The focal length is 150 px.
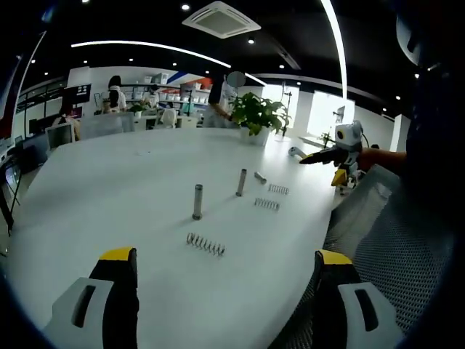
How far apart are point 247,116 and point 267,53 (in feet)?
13.24

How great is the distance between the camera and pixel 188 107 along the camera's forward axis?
3.77m

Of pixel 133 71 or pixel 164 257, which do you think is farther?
pixel 133 71

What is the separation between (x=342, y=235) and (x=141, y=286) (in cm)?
34.5

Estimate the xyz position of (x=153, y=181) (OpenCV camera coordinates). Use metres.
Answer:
(-0.178, 0.004, 0.330)

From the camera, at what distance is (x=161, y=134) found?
2.904 ft

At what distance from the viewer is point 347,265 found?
0.07m

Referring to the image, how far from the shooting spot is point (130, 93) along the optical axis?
3.38 meters

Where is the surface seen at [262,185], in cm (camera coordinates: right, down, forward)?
(8.7, 1.4, 40.0)

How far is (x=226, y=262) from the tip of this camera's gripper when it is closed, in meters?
0.08

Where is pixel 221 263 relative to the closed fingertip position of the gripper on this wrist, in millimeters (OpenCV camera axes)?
(-14, 46, 60)

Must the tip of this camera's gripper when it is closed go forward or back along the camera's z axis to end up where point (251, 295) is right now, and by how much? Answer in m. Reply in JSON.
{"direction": "forward", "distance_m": 0.020}

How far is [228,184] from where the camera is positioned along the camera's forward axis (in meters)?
0.38

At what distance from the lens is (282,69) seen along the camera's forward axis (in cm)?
387.9

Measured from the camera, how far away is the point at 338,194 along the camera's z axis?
2.48 m

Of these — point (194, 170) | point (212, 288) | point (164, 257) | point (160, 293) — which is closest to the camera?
point (160, 293)

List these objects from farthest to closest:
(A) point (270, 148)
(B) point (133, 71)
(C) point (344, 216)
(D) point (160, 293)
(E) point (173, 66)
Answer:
(E) point (173, 66)
(B) point (133, 71)
(A) point (270, 148)
(C) point (344, 216)
(D) point (160, 293)

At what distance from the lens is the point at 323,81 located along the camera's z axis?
338.0 cm

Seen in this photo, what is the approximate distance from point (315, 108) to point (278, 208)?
5.24 m

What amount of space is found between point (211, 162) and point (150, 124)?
2.76 m

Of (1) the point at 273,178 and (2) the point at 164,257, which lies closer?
(2) the point at 164,257

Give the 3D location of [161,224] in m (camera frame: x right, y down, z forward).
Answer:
(-0.106, 0.068, 0.217)

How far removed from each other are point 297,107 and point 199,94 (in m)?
3.31

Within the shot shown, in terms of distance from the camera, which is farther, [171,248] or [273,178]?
[273,178]

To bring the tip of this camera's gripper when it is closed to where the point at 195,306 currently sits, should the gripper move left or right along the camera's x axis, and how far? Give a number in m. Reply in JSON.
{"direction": "left", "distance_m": 0.038}

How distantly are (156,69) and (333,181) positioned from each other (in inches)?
217.06

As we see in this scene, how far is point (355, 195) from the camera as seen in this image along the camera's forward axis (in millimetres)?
278
